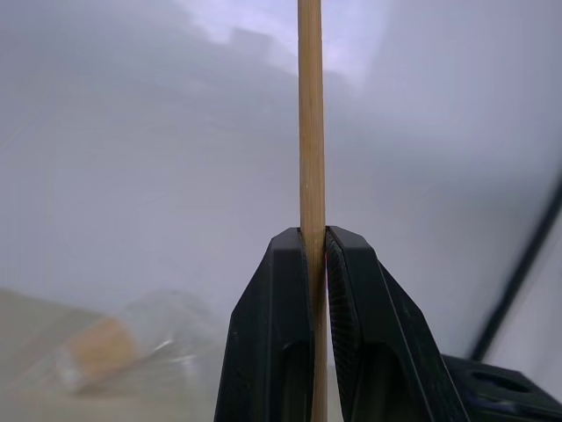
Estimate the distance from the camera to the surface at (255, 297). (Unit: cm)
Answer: 6.8cm
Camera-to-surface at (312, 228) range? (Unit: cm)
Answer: 9.4cm
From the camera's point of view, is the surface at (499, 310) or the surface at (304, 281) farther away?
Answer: the surface at (499, 310)
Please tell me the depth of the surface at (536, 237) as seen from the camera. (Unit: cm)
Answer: 82.2cm
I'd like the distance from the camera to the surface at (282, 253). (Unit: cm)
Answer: 7.7cm
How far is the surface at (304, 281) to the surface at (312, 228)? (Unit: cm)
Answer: 2.7cm
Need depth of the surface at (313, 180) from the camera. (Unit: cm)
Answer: 9.6cm
